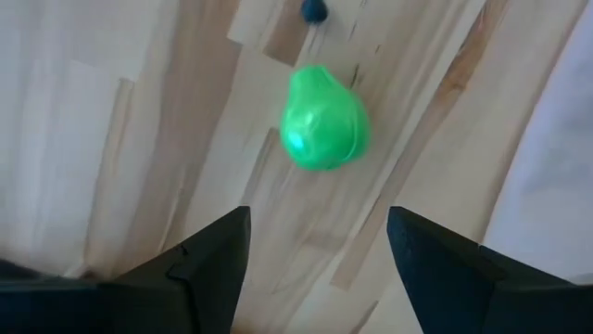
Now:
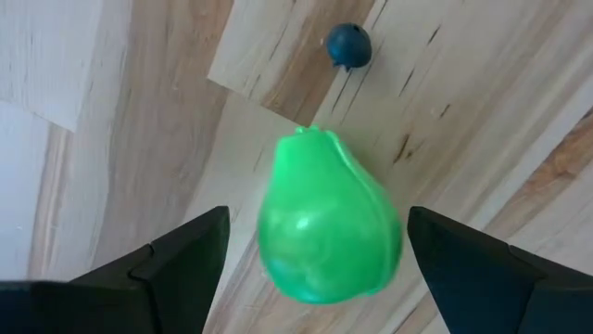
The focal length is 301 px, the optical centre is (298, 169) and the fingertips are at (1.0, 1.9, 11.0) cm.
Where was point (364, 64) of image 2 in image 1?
[325, 19]
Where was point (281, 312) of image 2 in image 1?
[286, 207]
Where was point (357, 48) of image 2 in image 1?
[319, 8]
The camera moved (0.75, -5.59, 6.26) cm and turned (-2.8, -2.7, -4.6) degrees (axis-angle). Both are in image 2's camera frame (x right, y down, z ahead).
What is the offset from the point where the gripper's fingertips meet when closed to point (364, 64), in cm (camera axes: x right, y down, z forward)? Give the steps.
Match in image 1: (325, 19)
Lens distortion: small
Corrected for the turn = (325, 19) rotated by (2.8, 2.7, 4.6) degrees = (353, 2)
Parallax in y = 2 - 64 = -62 px
Pixels from centre = 2 - 169 = -167 px
Depth = (focal length * move down - pixels from centre * move ahead) / parallax = (301 * (-5.59) - (-167) * 6.26) / (-62) = (-1682.59 - (-1045.42)) / (-62) = -637.17 / (-62) = 10.3 cm
Right of the camera = (x - centre x) * depth / focal length = (364 - 298) * 10.3 / 301 = 2.3 cm
Down from the camera = (y - centre y) * depth / focal length = (64 - 169) * 10.3 / 301 = -3.6 cm
From the fingertips = (right, down, depth) - fingertips = (2.3, -3.6, 10.3) - (1.0, 1.9, 11.0) = (1.3, -5.5, -0.7) cm
Between the fingers? no
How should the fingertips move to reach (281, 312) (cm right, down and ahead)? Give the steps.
Match in image 1: (286, 207)
Lens distortion: small
Corrected for the turn = (286, 207) rotated by (2.8, 2.7, 4.6) degrees = (298, 192)
Parallax in y = 192 - 312 = -120 px
Pixels from centre = 192 - 169 = 23 px
Depth = (focal length * move down - pixels from centre * move ahead) / parallax = (301 * (-5.59) - 23 * 6.26) / (-120) = (-1682.59 - 143.98) / (-120) = -1826.57 / (-120) = 15.2 cm
Right of the camera = (x - centre x) * depth / focal length = (281 - 298) * 15.2 / 301 = -0.9 cm
Down from the camera = (y - centre y) * depth / focal length = (312 - 169) * 15.2 / 301 = 7.2 cm
From the fingertips = (right, down, depth) - fingertips = (-0.9, 7.2, 15.2) - (1.0, 1.9, 11.0) = (-1.9, 5.3, 4.2) cm
Between the fingers? no
